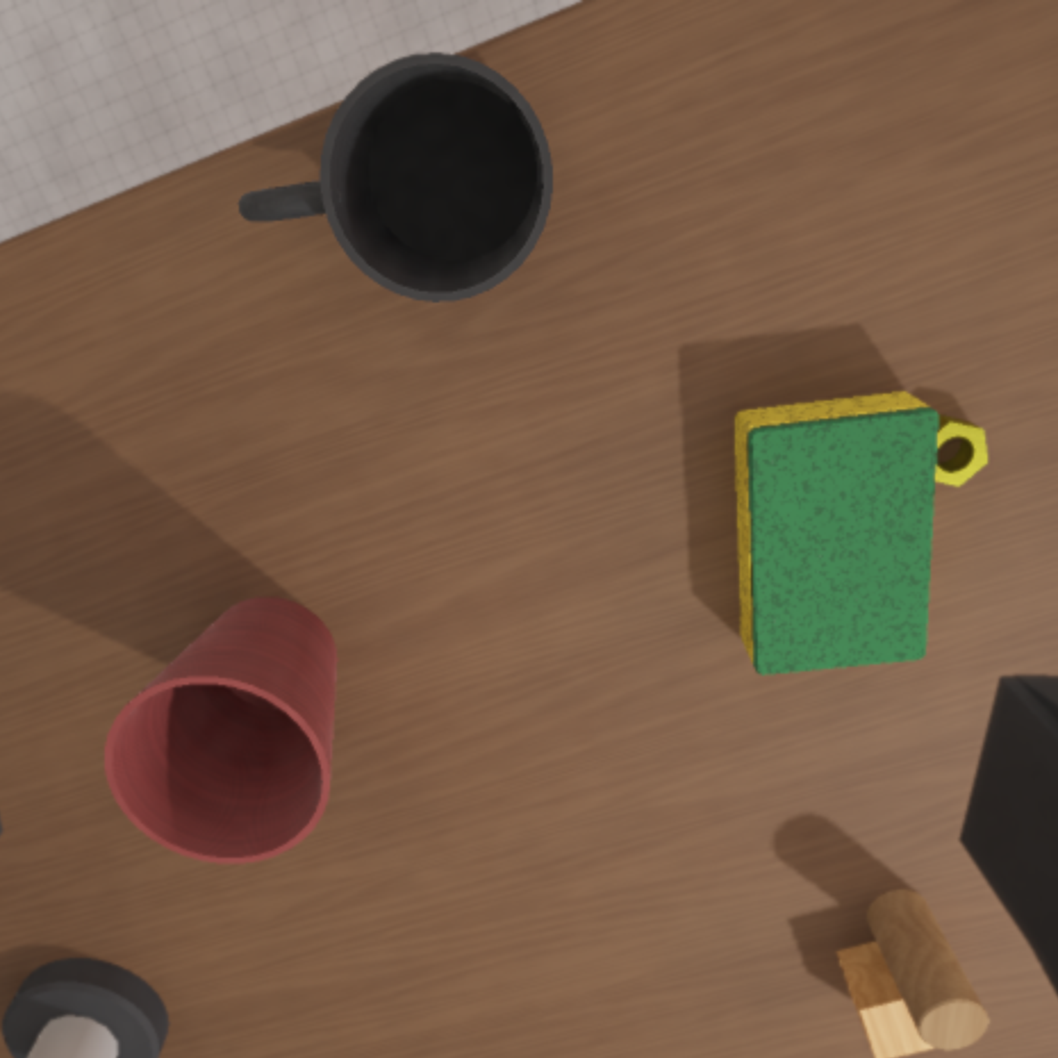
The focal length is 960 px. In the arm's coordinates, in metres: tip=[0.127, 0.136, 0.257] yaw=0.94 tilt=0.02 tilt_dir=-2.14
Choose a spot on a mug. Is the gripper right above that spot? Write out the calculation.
Mug: pixel (428, 178)
Going straight down, the gripper lands at: (507, 265)
Error right in the picture ≈ -0.031 m
Error up in the picture ≈ 0.033 m
Picture right, in the arm's axes = (cos(yaw), sin(yaw)) = (cos(0.94), sin(0.94)) = (0.590, 0.808)
Picture up, in the arm's axes = (-sin(yaw), cos(yaw)) = (-0.808, 0.590)
Move = error right * picture right + error up * picture up = -0.031 * (0.590, 0.808) + 0.033 * (-0.808, 0.590) = (-0.045, -0.006) m
New position = tip + move = (0.127, 0.136) + (-0.045, -0.006) = (0.082, 0.130) m
Distance to move = sqrt((-0.045)^2 + (-0.006)^2) = 0.045 m
Lined up (within 0.02 m)? 0.045 >= 0.02, so no
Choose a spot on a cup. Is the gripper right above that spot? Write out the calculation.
Cup: pixel (233, 742)
Going straight down, the gripper lands at: (507, 265)
Error right in the picture ≈ -0.125 m
Error up in the picture ≈ -0.214 m
Picture right, in the arm's axes = (cos(yaw), sin(yaw)) = (cos(0.94), sin(0.94)) = (0.590, 0.808)
Picture up, in the arm's axes = (-sin(yaw), cos(yaw)) = (-0.808, 0.590)
Move = error right * picture right + error up * picture up = -0.125 * (0.590, 0.808) + (-0.214) * (-0.808, 0.590) = (0.099, -0.227) m
New position = tip + move = (0.127, 0.136) + (0.099, -0.227) = (0.226, -0.091) m
Distance to move = sqrt(0.099^2 + (-0.227)^2) = 0.248 m
Lined up (within 0.02 m)? 0.248 >= 0.02, so no
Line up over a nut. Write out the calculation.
Nut: pixel (968, 451)
Going straight down, the gripper lands at: (507, 265)
Error right in the picture ≈ 0.199 m
Error up in the picture ≈ -0.074 m
Picture right, in the arm's axes = (cos(yaw), sin(yaw)) = (cos(0.94), sin(0.94)) = (0.590, 0.808)
Picture up, in the arm's axes = (-sin(yaw), cos(yaw)) = (-0.808, 0.590)
Move = error right * picture right + error up * picture up = 0.199 * (0.590, 0.808) + (-0.074) * (-0.808, 0.590) = (0.177, 0.117) m
New position = tip + move = (0.127, 0.136) + (0.177, 0.117) = (0.304, 0.253) m
Distance to move = sqrt(0.177^2 + 0.117^2) = 0.212 m
Lined up to begin with (within 0.02 m)? 0.212 >= 0.02, so no
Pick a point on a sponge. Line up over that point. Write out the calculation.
Sponge: pixel (836, 531)
Going straight down, the gripper lands at: (507, 265)
Error right in the picture ≈ 0.139 m
Error up in the picture ≈ -0.103 m
Picture right, in the arm's axes = (cos(yaw), sin(yaw)) = (cos(0.94), sin(0.94)) = (0.590, 0.808)
Picture up, in the arm's axes = (-sin(yaw), cos(yaw)) = (-0.808, 0.590)
Move = error right * picture right + error up * picture up = 0.139 * (0.590, 0.808) + (-0.103) * (-0.808, 0.590) = (0.165, 0.052) m
New position = tip + move = (0.127, 0.136) + (0.165, 0.052) = (0.292, 0.188) m
Distance to move = sqrt(0.165^2 + 0.052^2) = 0.173 m
Lined up to begin with (within 0.02 m)? 0.173 >= 0.02, so no
